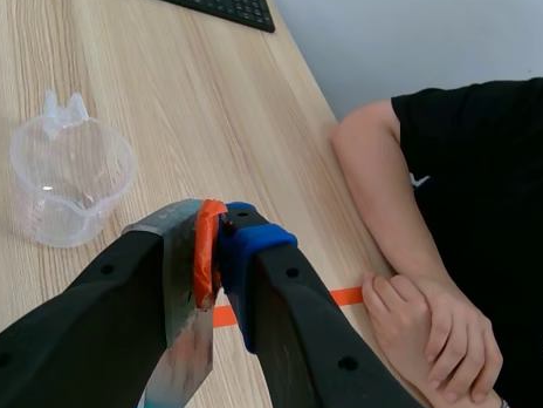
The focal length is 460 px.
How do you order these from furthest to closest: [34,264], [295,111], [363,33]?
[363,33] → [295,111] → [34,264]

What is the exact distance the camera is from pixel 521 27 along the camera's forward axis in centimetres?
77.0

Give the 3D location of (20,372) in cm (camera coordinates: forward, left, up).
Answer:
(6.0, 3.4, -2.3)

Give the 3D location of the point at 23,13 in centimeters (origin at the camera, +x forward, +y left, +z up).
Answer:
(53.2, 29.5, 22.7)

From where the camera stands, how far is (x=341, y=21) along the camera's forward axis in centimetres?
87.8

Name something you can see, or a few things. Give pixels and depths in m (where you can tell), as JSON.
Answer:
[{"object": "grey metal plate", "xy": [178, 330]}, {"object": "empty measuring cup", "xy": [69, 176], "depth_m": 0.436}]

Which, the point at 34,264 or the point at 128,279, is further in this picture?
the point at 34,264

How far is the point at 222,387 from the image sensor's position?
1.307ft

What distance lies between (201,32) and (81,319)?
69.3cm

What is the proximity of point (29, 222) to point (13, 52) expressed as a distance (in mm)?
240

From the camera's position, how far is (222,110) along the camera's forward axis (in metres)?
0.620

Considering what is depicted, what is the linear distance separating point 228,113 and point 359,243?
24.7 cm

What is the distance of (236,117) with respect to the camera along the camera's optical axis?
2.056 feet

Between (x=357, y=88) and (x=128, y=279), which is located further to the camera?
(x=357, y=88)

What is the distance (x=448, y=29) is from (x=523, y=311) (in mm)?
500

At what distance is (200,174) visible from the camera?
532 millimetres

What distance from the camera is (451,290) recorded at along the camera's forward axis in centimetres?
51.8

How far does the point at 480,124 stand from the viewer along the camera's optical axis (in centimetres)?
59.5
